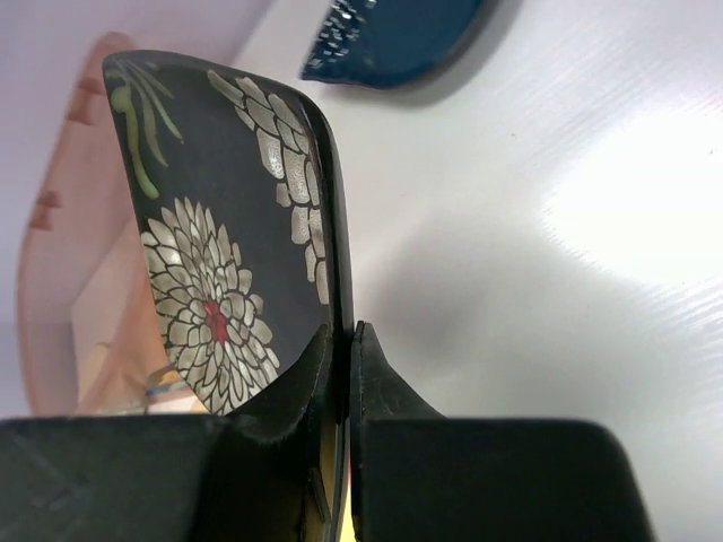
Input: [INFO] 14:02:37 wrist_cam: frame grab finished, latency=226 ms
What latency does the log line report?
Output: 226 ms
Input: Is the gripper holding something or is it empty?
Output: The gripper is closed on the edge of a dark plate.
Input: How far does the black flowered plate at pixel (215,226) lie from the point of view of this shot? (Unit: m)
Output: 0.198 m
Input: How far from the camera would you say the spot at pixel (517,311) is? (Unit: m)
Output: 0.295 m
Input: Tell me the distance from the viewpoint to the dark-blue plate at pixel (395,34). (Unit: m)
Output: 0.352 m
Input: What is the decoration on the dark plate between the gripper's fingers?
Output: White flowers with many petals
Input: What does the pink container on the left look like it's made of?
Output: It looks like it's made of plastic.
